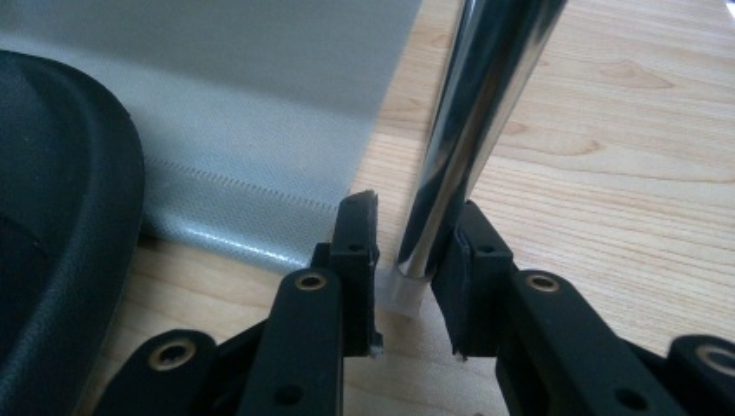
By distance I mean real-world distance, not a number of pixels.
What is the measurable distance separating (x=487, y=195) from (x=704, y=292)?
82mm

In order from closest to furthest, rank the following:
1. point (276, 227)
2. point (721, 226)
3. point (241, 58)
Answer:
point (276, 227) < point (721, 226) < point (241, 58)

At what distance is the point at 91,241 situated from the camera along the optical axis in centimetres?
9.5

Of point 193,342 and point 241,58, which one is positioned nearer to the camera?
point 193,342

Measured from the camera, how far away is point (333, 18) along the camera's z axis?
21.1cm

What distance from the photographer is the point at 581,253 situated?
0.138 m

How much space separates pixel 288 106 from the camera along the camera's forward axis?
167 mm

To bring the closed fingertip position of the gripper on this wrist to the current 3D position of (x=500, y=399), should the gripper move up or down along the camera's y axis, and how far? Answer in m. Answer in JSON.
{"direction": "down", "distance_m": 0.049}

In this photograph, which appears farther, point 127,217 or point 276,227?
point 276,227

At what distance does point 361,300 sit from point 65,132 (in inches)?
4.15

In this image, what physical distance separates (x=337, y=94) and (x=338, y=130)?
0.93 inches

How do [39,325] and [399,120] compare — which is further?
[399,120]

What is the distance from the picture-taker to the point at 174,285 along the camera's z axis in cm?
11.9

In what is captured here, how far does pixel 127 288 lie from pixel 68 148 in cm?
4.5

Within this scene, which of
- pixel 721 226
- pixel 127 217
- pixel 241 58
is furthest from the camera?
pixel 241 58

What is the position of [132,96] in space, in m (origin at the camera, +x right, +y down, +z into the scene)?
(-0.103, -0.049, 0.165)

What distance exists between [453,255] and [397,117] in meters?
0.104

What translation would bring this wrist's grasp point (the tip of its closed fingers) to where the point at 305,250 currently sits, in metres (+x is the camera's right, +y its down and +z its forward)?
(-0.029, 0.008, 0.012)

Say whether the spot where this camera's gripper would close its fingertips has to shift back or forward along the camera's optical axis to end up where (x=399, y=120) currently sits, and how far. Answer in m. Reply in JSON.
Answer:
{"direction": "forward", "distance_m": 0.057}

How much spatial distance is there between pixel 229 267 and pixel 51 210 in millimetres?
50

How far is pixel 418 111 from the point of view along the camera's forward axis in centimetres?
17.4

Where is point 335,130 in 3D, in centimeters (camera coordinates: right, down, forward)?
(-1.3, -3.3, 16.1)

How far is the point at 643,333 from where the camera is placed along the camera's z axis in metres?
0.123

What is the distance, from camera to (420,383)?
108 millimetres

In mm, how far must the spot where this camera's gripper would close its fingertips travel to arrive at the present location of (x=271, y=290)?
45

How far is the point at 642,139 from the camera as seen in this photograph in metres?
0.176

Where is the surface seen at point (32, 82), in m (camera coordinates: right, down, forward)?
(-0.110, -0.041, 0.123)
